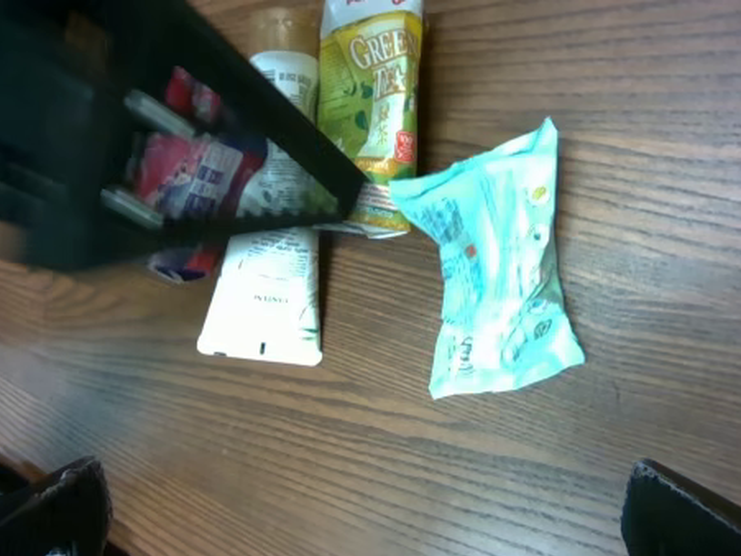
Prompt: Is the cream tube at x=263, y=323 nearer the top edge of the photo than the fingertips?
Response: Yes

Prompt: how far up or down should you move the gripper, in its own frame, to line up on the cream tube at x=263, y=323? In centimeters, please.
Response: Down by 8.2 cm

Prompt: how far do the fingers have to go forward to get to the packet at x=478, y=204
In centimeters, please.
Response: 17.8 cm

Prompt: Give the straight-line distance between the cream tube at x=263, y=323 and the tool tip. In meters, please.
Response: 0.243 m

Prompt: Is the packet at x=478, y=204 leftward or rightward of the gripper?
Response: Right

